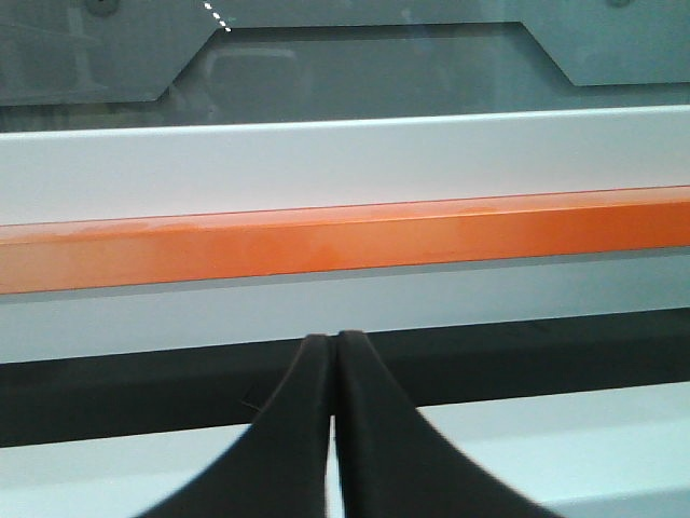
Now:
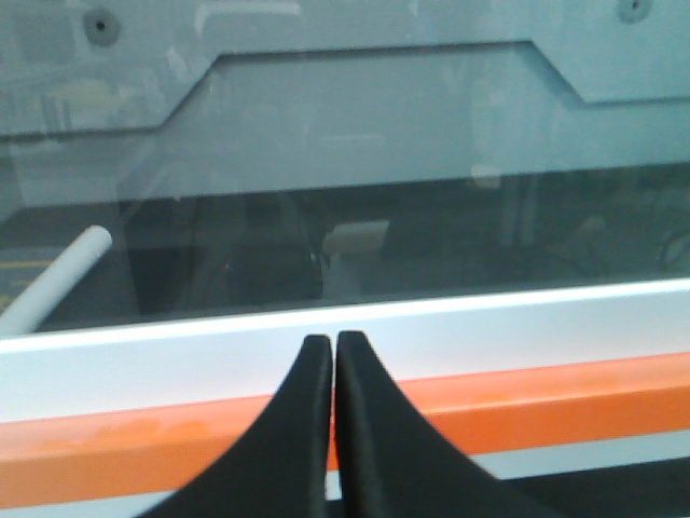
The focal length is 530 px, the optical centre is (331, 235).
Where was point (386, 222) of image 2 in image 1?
hidden
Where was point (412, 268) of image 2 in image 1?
hidden
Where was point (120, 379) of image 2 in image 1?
[110, 183]
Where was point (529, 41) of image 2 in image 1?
[519, 22]
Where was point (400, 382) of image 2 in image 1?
[390, 203]
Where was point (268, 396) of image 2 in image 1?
[259, 212]
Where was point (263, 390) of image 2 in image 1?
[253, 206]
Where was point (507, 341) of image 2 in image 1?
[495, 163]
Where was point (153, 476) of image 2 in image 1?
[141, 270]
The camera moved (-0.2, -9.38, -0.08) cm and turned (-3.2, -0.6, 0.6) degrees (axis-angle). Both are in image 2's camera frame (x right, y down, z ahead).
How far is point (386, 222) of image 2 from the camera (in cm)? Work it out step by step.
In image 1: hidden, so can't triangulate
Depth by eye ~ 78.7 cm
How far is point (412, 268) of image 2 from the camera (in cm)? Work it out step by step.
In image 1: hidden, so can't triangulate
Depth by eye ~ 63.9 cm
